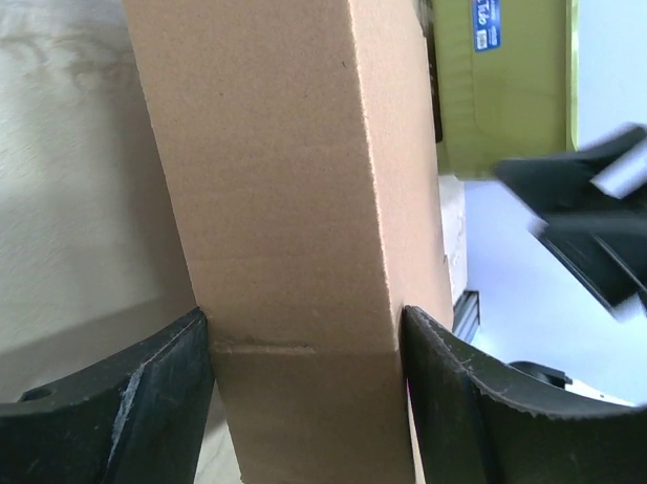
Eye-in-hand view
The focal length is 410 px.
Input: Guess how far point [531, 237] is from the lens.
Options: 156.8 centimetres | 73.8 centimetres | 16.3 centimetres | 34.7 centimetres
Output: 73.8 centimetres
Input: what is distance of point [521, 433] to the camera
Options: 5.4 centimetres | 2.7 centimetres
Output: 5.4 centimetres
Input: Less than 30 centimetres from the camera: is that where point [122, 270] is?
Options: No | Yes
Output: Yes
